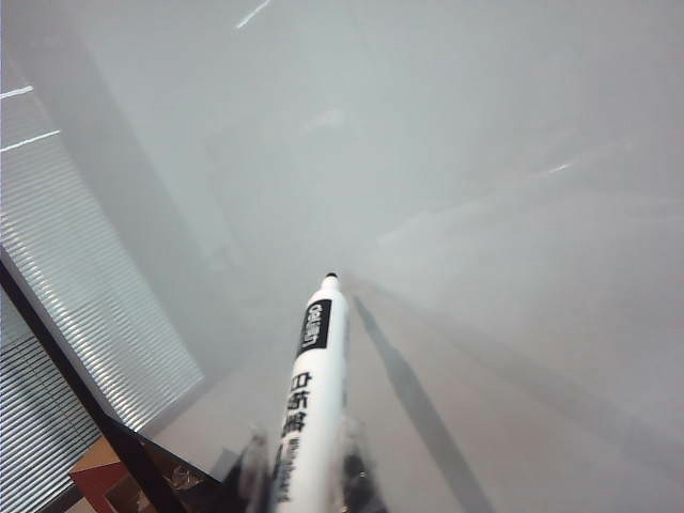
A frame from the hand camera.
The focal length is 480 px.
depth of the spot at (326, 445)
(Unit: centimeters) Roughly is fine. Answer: 11 cm.
